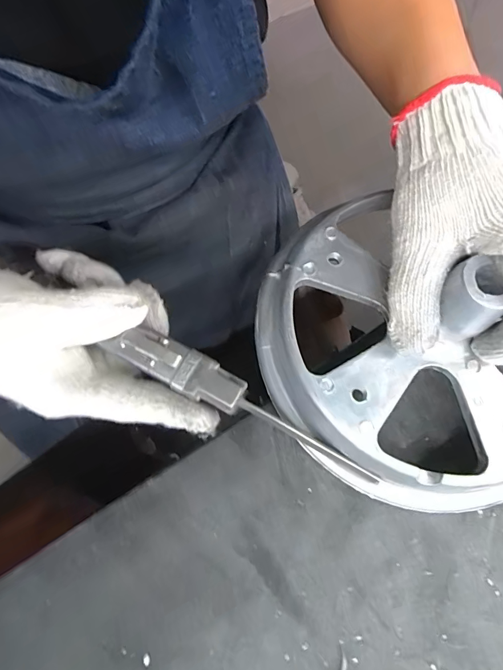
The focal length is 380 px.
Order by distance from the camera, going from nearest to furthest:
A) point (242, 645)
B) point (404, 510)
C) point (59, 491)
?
point (242, 645), point (404, 510), point (59, 491)

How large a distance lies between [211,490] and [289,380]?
0.079 m

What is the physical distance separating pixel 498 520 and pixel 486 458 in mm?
49

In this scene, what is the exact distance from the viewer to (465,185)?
0.188m

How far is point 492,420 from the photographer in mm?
212

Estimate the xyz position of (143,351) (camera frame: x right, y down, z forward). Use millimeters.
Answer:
(-61, 9, 215)

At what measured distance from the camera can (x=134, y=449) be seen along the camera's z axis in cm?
50.4

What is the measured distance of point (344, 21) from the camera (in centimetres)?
26.8

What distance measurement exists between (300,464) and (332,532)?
0.132ft

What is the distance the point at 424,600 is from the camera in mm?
209

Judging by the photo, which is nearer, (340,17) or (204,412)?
(204,412)

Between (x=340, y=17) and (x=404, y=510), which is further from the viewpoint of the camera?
(x=340, y=17)

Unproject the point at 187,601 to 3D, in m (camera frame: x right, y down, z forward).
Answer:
(-0.034, 0.143, 0.206)

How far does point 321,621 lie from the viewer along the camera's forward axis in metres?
0.205

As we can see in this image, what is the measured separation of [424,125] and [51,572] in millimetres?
316

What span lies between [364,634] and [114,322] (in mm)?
214

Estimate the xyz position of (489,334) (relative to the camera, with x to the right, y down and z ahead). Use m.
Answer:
(0.126, 0.000, 0.204)

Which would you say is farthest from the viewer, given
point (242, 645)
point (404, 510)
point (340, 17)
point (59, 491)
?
point (59, 491)

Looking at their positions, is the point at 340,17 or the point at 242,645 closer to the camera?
the point at 242,645

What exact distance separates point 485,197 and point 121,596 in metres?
0.274

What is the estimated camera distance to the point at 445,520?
22.2 centimetres

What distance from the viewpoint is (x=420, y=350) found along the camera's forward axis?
0.665ft

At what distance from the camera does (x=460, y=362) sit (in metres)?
0.223
